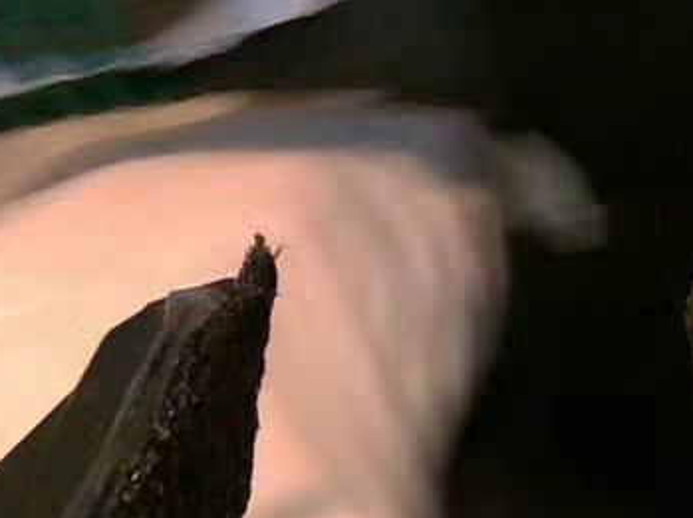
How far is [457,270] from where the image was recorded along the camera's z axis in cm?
40.8

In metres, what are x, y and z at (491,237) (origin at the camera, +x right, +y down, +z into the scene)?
(0.080, -0.012, 0.439)

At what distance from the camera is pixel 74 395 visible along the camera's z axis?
7.6cm

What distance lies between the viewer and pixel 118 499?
65mm

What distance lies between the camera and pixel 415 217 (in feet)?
1.348

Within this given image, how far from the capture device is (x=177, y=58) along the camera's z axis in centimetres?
38.0

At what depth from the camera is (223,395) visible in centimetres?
8.7

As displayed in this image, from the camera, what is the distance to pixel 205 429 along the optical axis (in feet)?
0.265

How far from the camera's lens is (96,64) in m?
0.387

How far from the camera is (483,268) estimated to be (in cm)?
42.5
